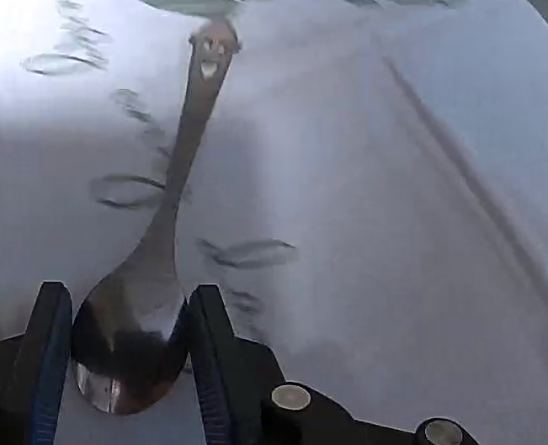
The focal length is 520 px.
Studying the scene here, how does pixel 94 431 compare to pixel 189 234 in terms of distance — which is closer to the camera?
pixel 94 431

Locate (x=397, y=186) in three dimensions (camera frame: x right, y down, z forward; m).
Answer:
(0.042, -0.011, 0.172)

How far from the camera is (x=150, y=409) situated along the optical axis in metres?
0.12

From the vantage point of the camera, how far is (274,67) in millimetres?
181

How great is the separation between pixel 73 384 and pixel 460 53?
20.0 cm

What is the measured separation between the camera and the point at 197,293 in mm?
116

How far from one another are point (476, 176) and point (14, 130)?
16.2 cm

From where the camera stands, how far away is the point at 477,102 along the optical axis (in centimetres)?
20.3

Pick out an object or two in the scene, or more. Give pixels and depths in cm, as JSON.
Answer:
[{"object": "metal spoon", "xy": [166, 220], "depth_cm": 14.0}, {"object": "deer-print tablecloth", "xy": [420, 182], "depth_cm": 17.5}]

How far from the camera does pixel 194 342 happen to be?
10.5 cm

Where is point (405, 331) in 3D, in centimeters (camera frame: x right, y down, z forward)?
(4.0, 3.2, 15.0)

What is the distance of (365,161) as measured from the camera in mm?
173

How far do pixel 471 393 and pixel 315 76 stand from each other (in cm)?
12.1

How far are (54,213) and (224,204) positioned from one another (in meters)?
0.05

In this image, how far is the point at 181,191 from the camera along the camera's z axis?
149mm

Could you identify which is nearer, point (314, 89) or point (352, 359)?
point (352, 359)

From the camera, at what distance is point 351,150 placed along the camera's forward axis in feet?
0.57

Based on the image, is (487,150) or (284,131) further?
(487,150)
